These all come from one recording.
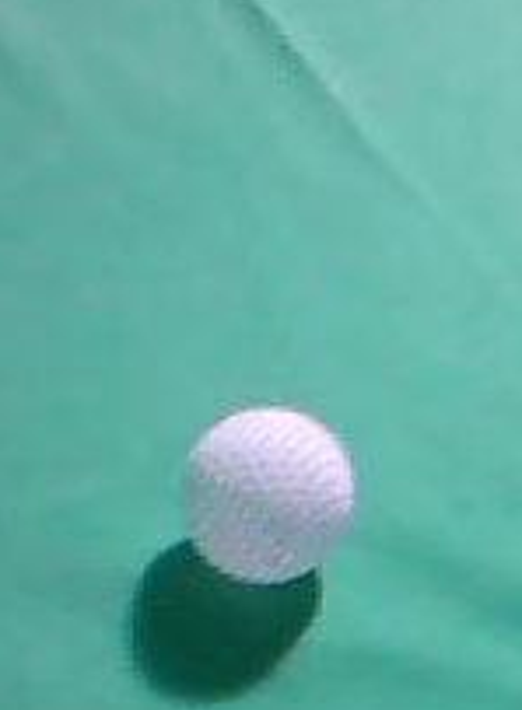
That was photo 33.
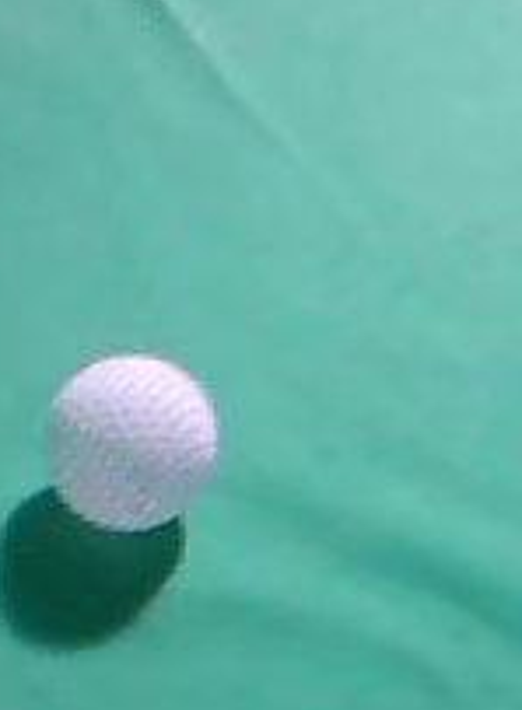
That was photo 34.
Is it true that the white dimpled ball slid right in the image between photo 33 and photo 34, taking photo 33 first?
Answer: no
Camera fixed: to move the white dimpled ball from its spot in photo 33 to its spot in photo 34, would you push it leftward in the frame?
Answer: yes
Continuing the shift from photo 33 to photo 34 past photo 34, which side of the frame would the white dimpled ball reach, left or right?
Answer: left
